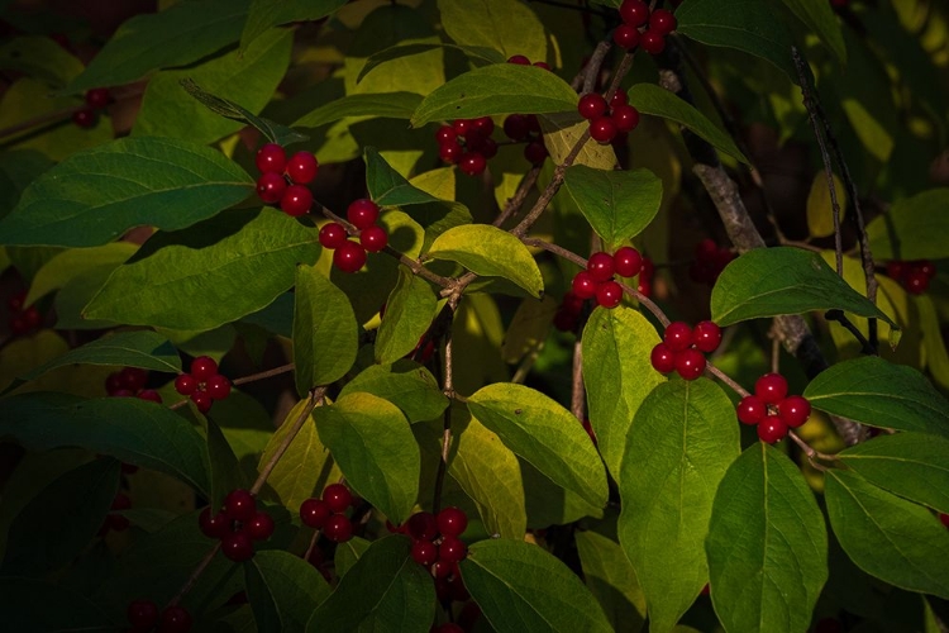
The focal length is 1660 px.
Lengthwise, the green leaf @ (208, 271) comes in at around 2 in.
